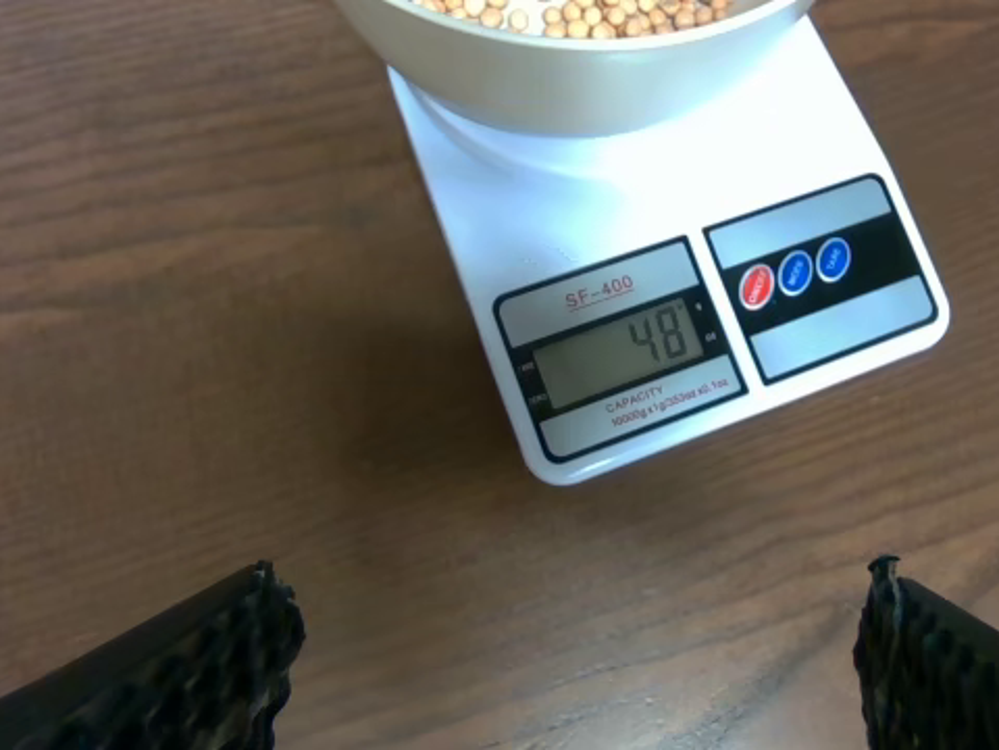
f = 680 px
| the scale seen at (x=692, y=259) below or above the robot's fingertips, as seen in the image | Above. |
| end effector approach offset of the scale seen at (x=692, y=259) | 145 mm. |
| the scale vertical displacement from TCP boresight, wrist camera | Up: 9 mm. |
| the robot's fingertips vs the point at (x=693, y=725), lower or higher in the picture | Higher. |
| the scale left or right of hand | Right. |
